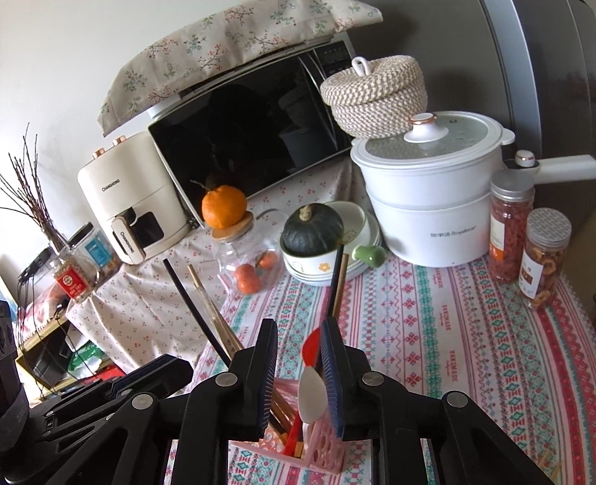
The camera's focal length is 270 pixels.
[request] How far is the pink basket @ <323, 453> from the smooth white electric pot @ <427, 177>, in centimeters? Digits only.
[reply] 31.2
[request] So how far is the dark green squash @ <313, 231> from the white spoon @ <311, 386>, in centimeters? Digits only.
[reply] 28.1
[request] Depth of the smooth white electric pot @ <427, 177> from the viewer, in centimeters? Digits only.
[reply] 29.2
